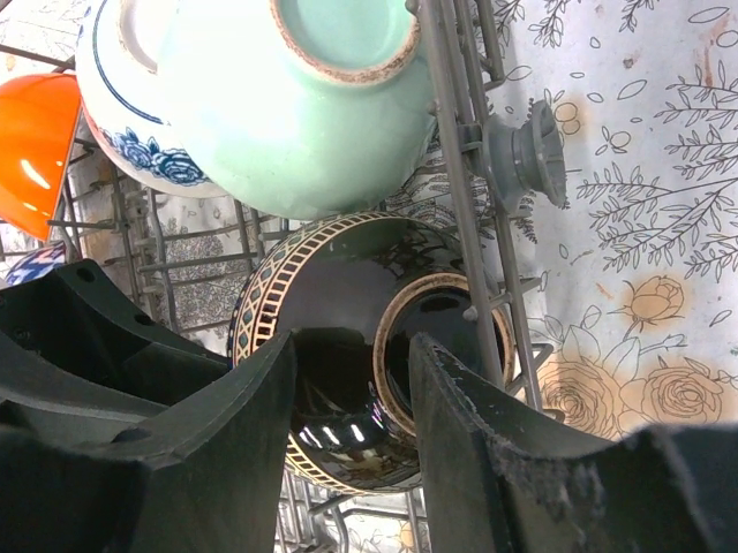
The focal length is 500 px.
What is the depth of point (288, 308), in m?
0.163
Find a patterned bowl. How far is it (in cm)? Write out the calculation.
Pixel: (358, 282)
Edge pixels: (289, 463), (419, 223)
Size in pixels = √((419 − 289)² + (463 − 223)²) = 273 px
Actual size ≈ 9.6 cm
Distance = focal length × actual size / size in pixels = 500 × 9.6 / 273 = 17.6 cm
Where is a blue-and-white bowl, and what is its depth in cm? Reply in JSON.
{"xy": [123, 25], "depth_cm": 20.2}
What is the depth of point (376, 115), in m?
0.167
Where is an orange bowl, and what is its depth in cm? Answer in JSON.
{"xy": [21, 118], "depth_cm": 29.3}
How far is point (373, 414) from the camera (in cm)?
16.1
